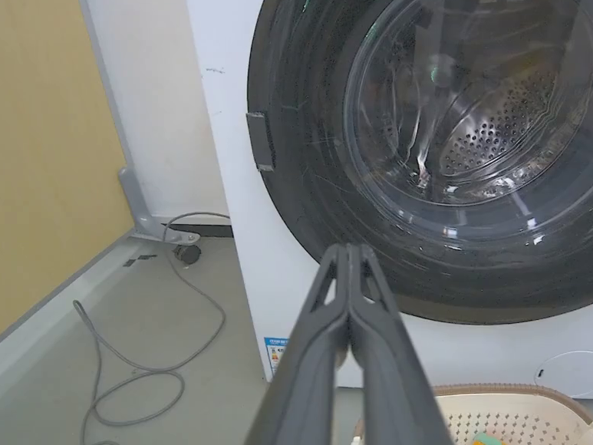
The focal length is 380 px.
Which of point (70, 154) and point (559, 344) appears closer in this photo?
point (559, 344)

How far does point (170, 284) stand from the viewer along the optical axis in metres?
1.03

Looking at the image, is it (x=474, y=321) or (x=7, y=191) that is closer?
(x=474, y=321)

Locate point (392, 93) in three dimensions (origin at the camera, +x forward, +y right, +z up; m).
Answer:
(0.425, 0.110, 0.150)

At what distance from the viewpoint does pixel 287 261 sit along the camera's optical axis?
51.8cm

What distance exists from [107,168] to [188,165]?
19.5 cm

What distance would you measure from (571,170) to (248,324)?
27.17 inches

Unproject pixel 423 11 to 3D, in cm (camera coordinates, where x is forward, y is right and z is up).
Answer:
(36.1, 12.6, 21.3)

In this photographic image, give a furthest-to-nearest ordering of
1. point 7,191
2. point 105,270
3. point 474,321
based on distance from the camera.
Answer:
1. point 105,270
2. point 7,191
3. point 474,321

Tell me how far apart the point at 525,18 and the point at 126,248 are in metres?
1.13

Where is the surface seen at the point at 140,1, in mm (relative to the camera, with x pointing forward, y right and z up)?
(902, -350, 499)

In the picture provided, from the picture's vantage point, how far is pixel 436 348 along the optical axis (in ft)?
1.76

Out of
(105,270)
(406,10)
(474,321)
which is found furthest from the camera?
(105,270)

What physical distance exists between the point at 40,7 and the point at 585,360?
119.8cm

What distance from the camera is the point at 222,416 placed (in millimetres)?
657

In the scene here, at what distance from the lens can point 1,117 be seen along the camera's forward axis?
0.79 m

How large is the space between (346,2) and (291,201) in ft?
0.69

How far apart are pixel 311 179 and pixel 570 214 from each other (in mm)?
303

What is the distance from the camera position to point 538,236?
0.40 meters

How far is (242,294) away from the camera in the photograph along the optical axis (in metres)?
0.95

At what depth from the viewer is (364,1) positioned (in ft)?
1.13

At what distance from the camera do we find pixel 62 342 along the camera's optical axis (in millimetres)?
895
